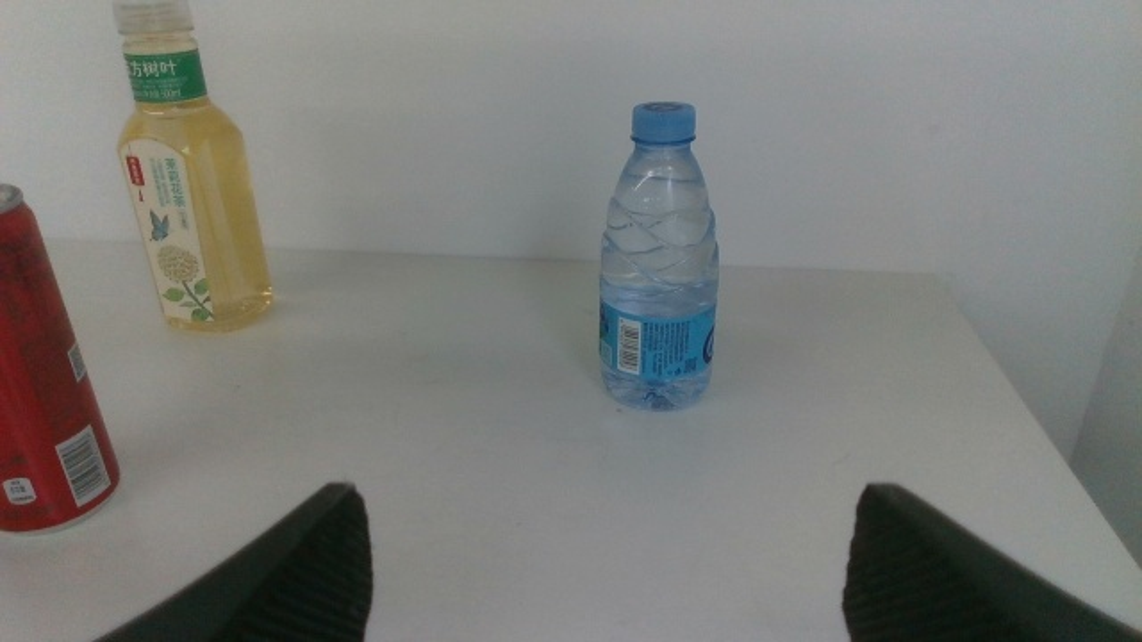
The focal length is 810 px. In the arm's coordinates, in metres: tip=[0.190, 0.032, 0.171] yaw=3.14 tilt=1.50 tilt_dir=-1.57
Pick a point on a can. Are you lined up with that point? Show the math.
Can: pixel (43, 373)
Going straight down, the gripper lands: below the picture
Error right in the picture ≈ -0.229 m
Error up in the picture ≈ 0.204 m
Picture right, in the arm's axes = (cos(yaw), sin(yaw)) = (cos(3.14), sin(3.14)) = (-1.000, 0.002)
Picture up, in the arm's axes = (-sin(yaw), cos(yaw)) = (-0.002, -1.000)
Move = error right × picture right + error up × picture up = -0.229 × (-1.000, 0.002) + 0.204 × (-0.002, -1.000) = (0.229, -0.204) m
Target = tip + move = (0.190, 0.032) + (0.229, -0.204) = (0.419, -0.172) m
Length of the move = √(0.229² + (-0.204)²) = 0.307 m
Lined up (within 0.02 m)? 0.307 ≥ 0.02, so no
